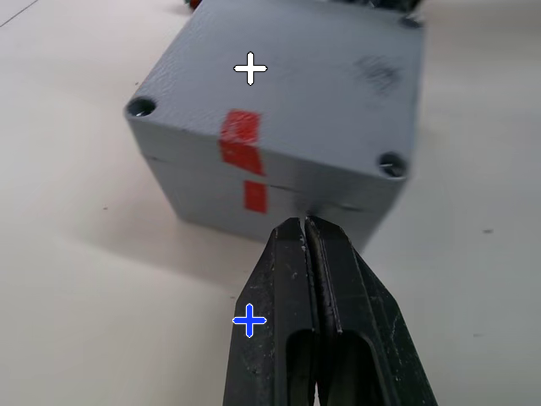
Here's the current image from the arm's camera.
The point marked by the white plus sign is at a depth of 97 millimeters.
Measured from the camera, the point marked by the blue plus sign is 62 millimeters away.
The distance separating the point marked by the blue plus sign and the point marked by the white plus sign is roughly 70 millimeters.
